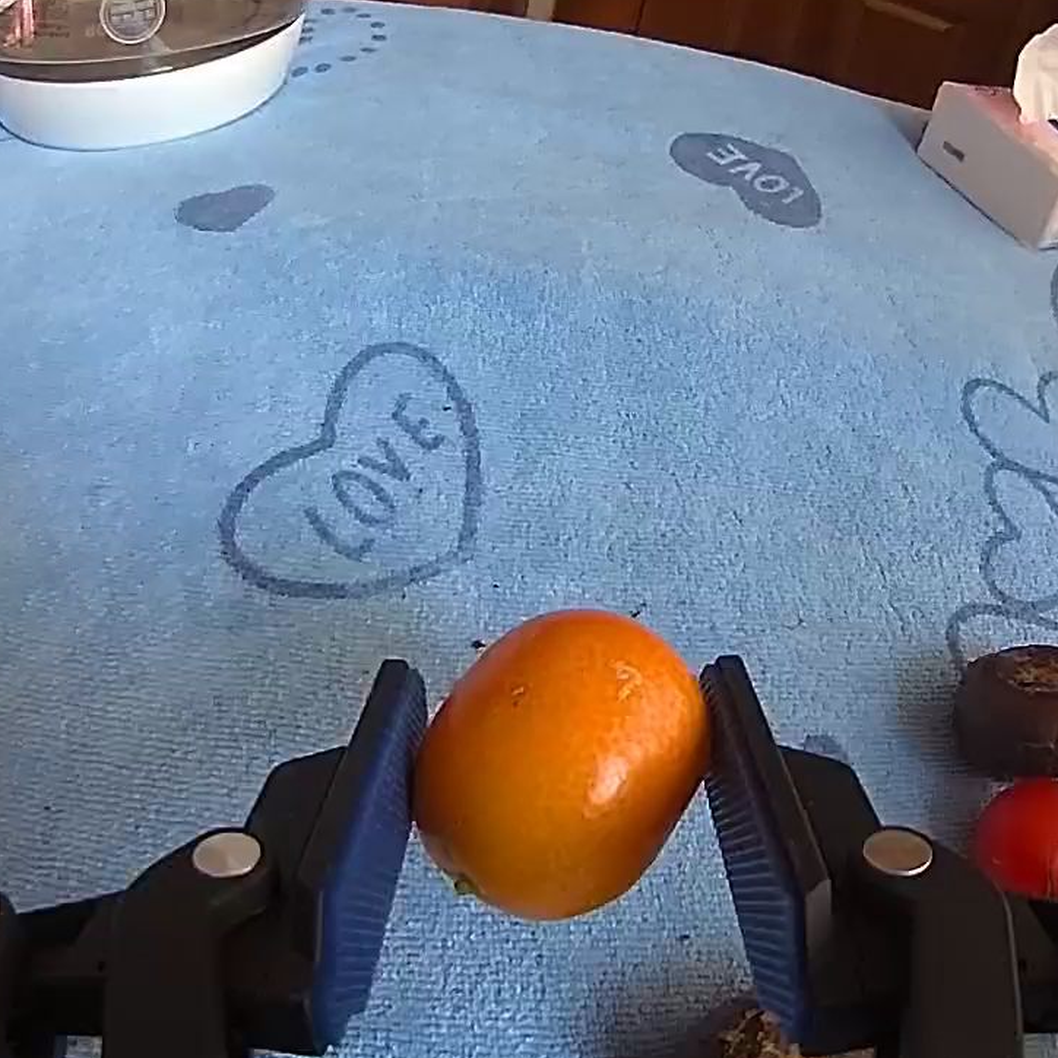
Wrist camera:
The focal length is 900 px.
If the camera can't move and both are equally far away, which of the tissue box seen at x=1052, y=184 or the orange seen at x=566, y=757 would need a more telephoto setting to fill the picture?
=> the orange
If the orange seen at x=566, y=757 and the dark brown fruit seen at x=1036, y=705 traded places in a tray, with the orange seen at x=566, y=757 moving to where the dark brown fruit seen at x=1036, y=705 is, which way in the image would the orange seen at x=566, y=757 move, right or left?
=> right
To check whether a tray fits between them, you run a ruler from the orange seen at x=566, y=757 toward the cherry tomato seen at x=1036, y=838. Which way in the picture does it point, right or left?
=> right
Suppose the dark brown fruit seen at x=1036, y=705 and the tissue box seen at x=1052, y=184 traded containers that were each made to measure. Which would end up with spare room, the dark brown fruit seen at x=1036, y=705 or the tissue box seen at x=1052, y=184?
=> the dark brown fruit
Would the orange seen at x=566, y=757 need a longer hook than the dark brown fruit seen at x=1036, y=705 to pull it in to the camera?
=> no
